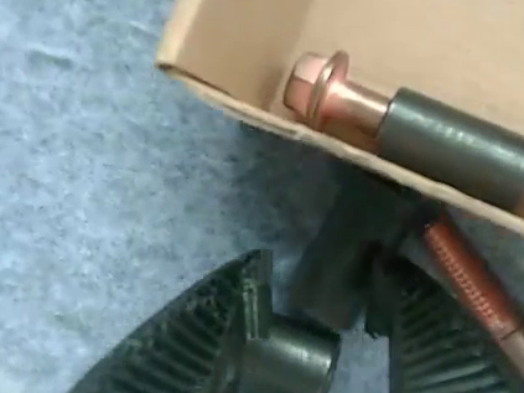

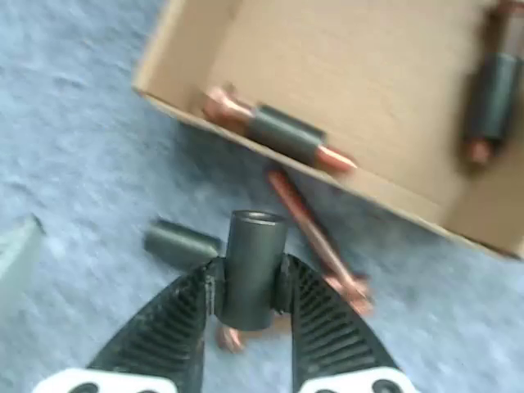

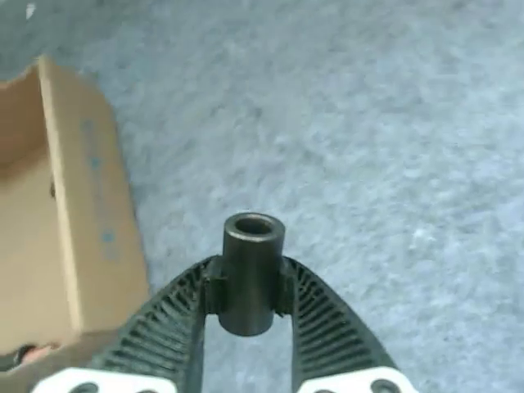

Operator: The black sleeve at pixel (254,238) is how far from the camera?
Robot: roughly 0.105 m
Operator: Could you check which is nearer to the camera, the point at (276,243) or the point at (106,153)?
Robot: the point at (276,243)
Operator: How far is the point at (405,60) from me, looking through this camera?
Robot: roughly 0.188 m
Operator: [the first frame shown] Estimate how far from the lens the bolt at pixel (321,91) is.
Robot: roughly 0.123 m
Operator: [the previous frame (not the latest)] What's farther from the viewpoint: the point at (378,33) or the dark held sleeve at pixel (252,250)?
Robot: the point at (378,33)
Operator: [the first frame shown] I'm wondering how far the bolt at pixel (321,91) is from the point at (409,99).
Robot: roughly 0.020 m
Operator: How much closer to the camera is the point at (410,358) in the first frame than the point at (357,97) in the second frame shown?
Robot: 0.082 m
